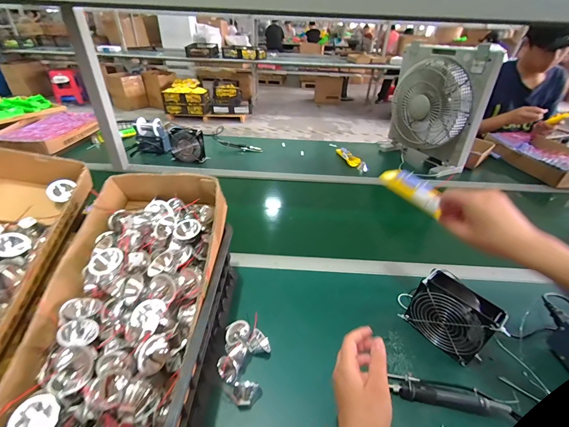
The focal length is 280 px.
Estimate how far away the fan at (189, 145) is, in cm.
106.0
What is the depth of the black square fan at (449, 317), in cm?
49.4
